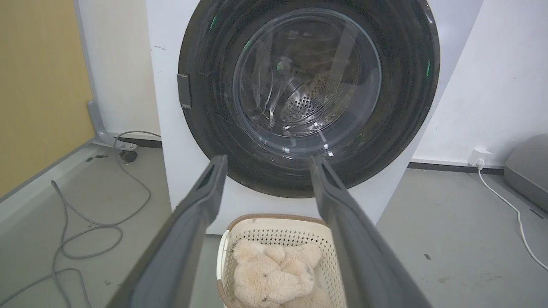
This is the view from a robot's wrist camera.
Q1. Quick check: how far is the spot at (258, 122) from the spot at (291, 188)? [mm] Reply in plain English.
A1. Approximately 181 mm.

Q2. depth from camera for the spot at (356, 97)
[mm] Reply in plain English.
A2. About 480 mm from the camera.

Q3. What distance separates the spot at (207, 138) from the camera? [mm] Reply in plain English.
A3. 435 mm from the camera.

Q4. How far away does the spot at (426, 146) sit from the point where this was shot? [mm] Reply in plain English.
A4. Close to 1115 mm.

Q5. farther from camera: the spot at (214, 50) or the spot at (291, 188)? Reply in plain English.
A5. The spot at (291, 188) is the more distant one.

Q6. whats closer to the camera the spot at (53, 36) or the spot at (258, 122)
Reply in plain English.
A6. That would be the spot at (258, 122).

